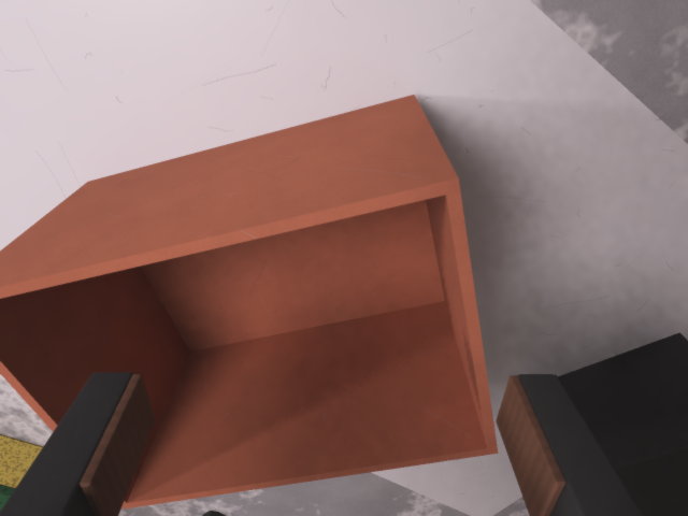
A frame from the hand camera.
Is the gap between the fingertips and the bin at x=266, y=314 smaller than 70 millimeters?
no
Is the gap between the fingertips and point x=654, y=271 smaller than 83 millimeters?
no
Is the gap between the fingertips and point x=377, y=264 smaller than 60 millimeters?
no
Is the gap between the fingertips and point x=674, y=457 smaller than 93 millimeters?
no
